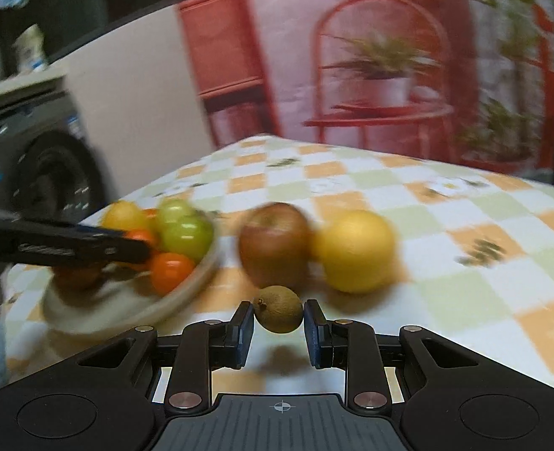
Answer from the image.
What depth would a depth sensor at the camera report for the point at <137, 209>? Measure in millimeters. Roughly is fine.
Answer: 287
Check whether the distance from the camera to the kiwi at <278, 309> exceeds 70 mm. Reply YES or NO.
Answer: YES.
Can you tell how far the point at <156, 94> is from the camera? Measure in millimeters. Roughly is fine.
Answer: 1100
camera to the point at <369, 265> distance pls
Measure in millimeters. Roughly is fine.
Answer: 189
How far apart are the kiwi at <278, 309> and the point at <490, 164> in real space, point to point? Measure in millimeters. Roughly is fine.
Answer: 1057
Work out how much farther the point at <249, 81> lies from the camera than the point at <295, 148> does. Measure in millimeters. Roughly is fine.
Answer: 261
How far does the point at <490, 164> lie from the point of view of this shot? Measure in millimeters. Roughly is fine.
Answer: 873
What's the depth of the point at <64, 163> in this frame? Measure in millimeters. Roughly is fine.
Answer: 1033
